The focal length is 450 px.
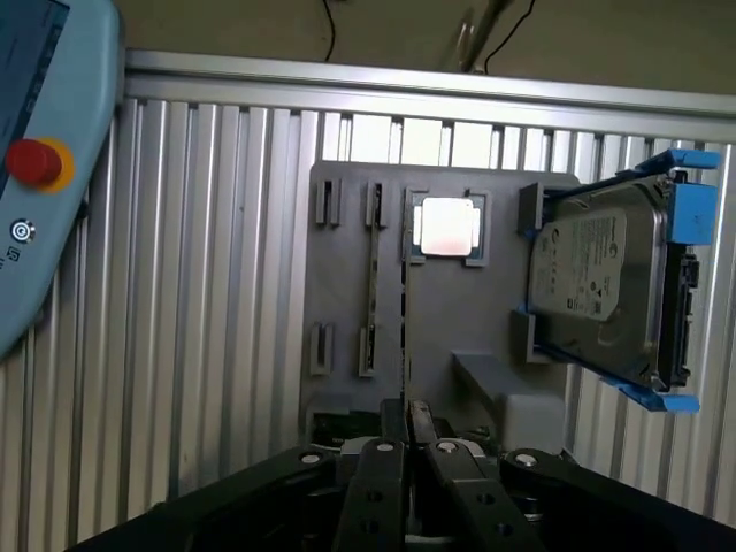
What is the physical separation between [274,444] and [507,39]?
1.212 meters

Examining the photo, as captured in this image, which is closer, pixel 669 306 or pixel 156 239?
pixel 669 306

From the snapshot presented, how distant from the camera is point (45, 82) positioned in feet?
1.006

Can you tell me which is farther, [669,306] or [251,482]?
[669,306]

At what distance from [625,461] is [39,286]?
0.467 metres

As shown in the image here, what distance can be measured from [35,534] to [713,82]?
162.4 centimetres

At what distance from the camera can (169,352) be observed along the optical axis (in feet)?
1.170

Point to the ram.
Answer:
(403,327)

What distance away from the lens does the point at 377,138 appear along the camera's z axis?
35.2 cm

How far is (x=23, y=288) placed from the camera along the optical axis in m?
0.320

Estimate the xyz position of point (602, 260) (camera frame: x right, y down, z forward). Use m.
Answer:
(0.129, -0.011, 0.247)

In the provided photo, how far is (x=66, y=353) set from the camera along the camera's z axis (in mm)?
356

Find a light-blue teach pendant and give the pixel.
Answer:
(45, 173)

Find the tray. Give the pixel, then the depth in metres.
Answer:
[344, 247], 0.349 metres

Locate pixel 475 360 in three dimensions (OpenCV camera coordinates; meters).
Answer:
(0.080, 0.058, 0.332)

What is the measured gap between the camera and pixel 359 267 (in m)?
0.349

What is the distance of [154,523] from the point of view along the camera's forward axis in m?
0.076

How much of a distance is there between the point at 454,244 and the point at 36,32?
32.4 centimetres

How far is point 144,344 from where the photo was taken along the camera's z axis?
14.04 inches

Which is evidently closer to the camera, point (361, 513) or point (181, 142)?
point (361, 513)

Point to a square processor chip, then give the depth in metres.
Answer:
[447,227], 0.335 metres
